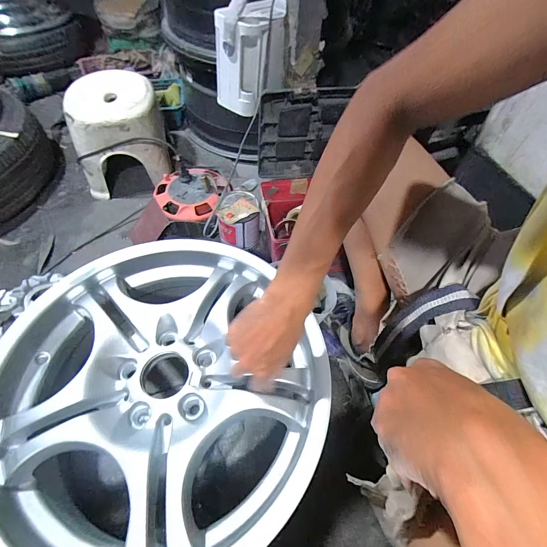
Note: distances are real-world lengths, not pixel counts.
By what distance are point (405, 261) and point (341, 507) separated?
0.431m

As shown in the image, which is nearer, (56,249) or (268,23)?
(268,23)

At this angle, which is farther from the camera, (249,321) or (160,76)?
(160,76)

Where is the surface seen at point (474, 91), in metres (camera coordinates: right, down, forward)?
(0.157, -0.142, 0.234)

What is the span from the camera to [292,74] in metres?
0.582

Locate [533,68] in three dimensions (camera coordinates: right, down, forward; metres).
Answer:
(0.177, -0.140, 0.204)

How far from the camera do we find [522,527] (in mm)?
119

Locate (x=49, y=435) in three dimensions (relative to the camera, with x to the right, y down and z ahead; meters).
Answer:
(-0.272, 0.197, 0.364)

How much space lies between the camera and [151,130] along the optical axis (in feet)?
2.418

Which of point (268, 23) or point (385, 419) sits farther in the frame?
point (268, 23)

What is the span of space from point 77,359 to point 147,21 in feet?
3.682

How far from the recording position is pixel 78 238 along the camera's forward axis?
76.8 cm

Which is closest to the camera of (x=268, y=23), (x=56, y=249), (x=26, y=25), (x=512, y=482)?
(x=512, y=482)

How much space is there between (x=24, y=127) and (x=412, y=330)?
0.995 m

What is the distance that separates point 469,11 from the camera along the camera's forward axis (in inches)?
8.83

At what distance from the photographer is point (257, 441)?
547mm

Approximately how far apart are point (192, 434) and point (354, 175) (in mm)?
364

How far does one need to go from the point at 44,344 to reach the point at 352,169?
0.506m

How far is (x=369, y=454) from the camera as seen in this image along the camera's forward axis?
22.29 inches

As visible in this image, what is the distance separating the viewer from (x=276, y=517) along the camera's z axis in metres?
0.323

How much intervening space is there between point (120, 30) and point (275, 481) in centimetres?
136.8

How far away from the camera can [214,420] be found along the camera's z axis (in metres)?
0.385

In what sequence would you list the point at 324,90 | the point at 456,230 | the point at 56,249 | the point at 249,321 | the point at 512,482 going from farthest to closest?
the point at 56,249, the point at 324,90, the point at 456,230, the point at 249,321, the point at 512,482
